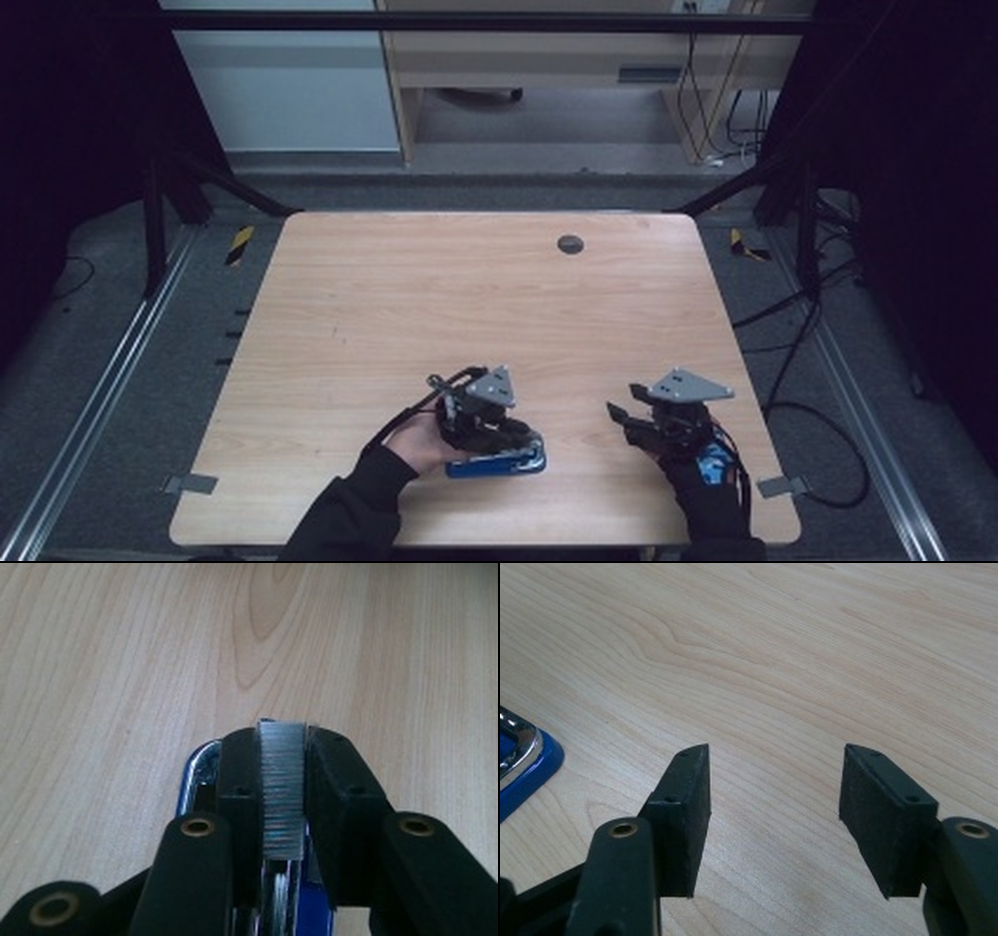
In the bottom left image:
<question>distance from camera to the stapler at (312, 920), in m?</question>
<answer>0.108</answer>
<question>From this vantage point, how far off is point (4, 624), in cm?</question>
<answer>17.3</answer>
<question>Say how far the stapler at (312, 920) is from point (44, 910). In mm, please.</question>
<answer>71</answer>
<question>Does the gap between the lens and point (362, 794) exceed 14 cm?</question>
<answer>no</answer>
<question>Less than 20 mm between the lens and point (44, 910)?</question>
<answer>no</answer>
